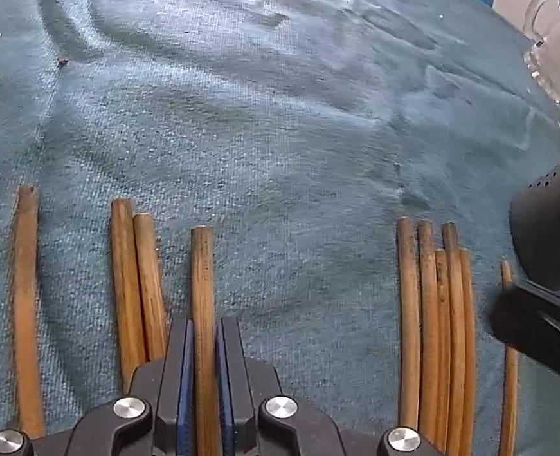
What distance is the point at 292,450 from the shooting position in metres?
0.07

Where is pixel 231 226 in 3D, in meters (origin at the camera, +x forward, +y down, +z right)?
(0.148, -0.001, -0.018)

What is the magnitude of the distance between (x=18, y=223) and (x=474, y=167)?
25.3 centimetres

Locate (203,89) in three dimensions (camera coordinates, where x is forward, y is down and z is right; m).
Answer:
(0.169, -0.063, -0.033)

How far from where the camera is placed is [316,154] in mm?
180

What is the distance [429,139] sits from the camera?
0.23 meters

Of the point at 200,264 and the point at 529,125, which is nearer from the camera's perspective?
the point at 200,264

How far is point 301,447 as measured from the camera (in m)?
0.07

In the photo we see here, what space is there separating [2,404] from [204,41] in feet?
0.60

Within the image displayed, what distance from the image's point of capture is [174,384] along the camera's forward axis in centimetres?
8.5

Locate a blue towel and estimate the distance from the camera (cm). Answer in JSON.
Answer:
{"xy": [208, 67], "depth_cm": 17.6}

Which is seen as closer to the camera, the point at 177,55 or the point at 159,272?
the point at 159,272

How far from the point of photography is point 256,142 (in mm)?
169

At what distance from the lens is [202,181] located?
0.15m

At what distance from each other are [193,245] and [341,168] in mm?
83

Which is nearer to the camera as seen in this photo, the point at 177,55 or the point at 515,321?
the point at 515,321

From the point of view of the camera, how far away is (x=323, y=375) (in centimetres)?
14.1

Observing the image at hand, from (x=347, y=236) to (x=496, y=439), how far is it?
13.9 cm
